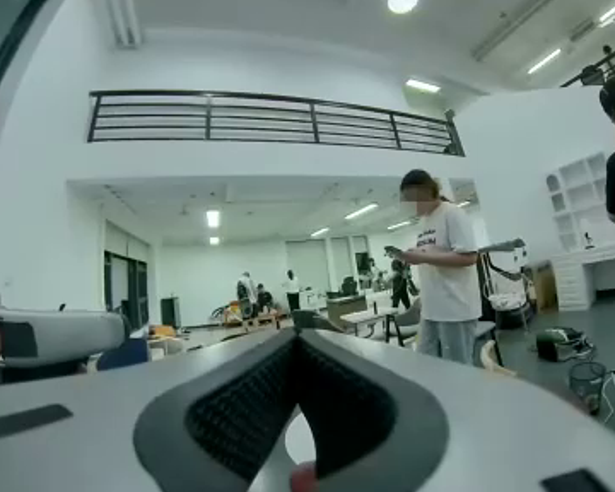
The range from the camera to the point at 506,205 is 4.0 m.
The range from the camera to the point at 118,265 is 5.2 m.
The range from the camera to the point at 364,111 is 4.3 m.
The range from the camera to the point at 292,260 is 8.4 m.
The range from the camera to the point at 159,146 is 2.8 m.
